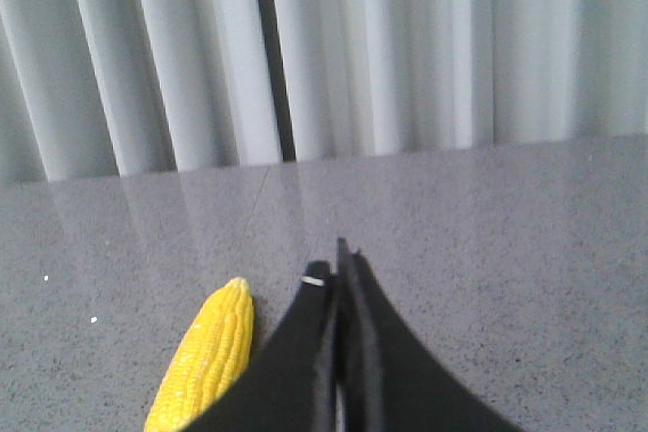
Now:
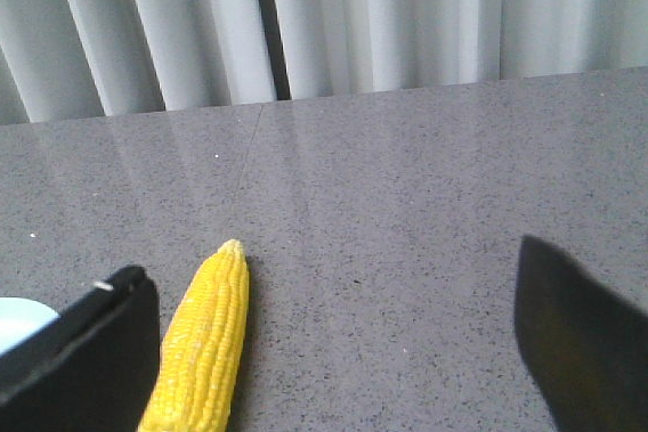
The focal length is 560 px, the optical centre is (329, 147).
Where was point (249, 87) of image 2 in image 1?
[256, 145]
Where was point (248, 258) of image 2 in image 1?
[252, 296]
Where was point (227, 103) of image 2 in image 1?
[235, 163]
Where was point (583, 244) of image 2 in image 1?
[573, 285]
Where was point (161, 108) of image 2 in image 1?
[172, 167]
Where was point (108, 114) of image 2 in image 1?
[122, 173]
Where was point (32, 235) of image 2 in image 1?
[46, 277]
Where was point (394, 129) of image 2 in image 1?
[393, 186]
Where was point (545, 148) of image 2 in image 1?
[537, 203]
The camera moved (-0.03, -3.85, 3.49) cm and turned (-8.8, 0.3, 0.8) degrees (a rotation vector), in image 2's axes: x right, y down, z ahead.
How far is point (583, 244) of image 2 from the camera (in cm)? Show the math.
Match in image 1: (573, 285)
Lens distortion: small
Corrected for the turn = (573, 285) rotated by (8.8, -0.3, -0.8) degrees = (565, 193)
Disparity in y = 193 - 244 = -51 px
Pixels from centre = 193 - 147 = 46 px
Depth = (focal length × move down - pixels from centre × move ahead) / disparity = (560 × (-3.85) - 46 × 3.49) / (-51) = (-2156 - 160.54) / (-51) = -2316.54 / (-51) = 45.4 cm
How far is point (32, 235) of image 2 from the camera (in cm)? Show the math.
Match in image 1: (46, 277)
Lens distortion: small
Corrected for the turn = (46, 277) rotated by (8.8, -0.3, -0.8) degrees = (50, 193)
Disparity in y = 193 - 235 = -42 px
Pixels from centre = 193 - 147 = 46 px
Depth = (focal length × move down - pixels from centre × move ahead) / disparity = (560 × (-3.85) - 46 × 3.49) / (-42) = (-2156 - 160.54) / (-42) = -2316.54 / (-42) = 55.2 cm
